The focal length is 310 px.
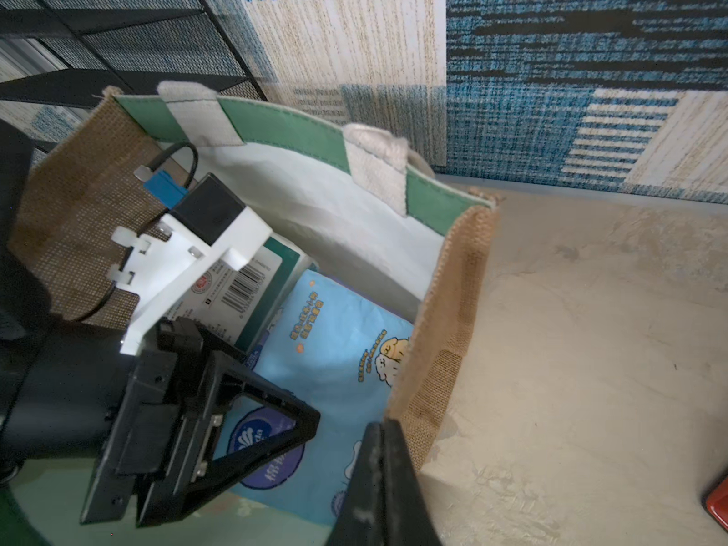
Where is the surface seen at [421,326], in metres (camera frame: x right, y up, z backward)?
(0.020, -0.017, -0.104)

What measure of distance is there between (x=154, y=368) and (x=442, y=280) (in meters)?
0.136

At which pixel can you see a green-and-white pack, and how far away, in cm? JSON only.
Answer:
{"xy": [252, 284], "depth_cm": 24.0}

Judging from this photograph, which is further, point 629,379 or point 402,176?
point 629,379

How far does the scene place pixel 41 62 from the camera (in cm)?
49.5

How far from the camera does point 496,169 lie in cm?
39.5

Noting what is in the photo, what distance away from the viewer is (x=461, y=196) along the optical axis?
114 millimetres

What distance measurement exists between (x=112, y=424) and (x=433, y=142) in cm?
39.1

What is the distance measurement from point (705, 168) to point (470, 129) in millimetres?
246

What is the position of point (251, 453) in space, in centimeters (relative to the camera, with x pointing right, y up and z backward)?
(-6.7, -10.1, -18.9)

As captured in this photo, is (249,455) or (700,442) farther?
(700,442)

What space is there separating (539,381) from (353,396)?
0.604 ft

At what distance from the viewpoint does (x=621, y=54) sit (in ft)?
0.809

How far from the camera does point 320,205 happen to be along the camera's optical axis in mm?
208

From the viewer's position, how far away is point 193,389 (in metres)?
0.169

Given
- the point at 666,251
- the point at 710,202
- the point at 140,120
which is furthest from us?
the point at 710,202

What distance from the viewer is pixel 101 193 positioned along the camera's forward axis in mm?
211

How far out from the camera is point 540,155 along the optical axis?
1.164ft
